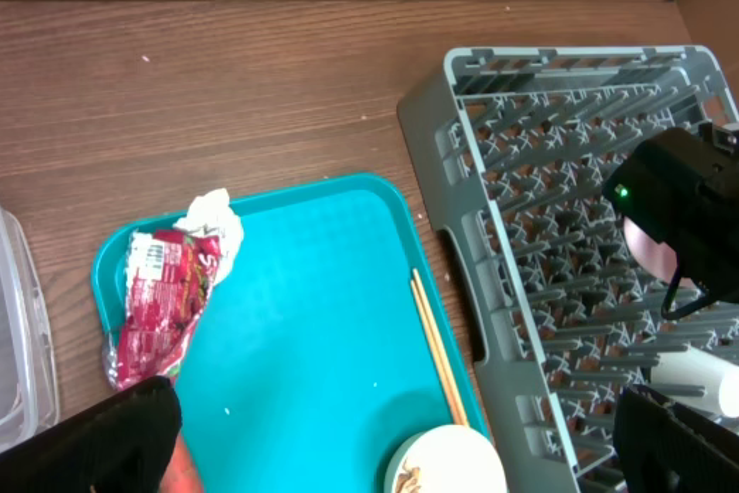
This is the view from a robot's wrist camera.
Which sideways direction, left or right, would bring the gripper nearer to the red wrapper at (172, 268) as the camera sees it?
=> left
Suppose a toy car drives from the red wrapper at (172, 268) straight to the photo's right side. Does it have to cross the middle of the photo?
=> yes
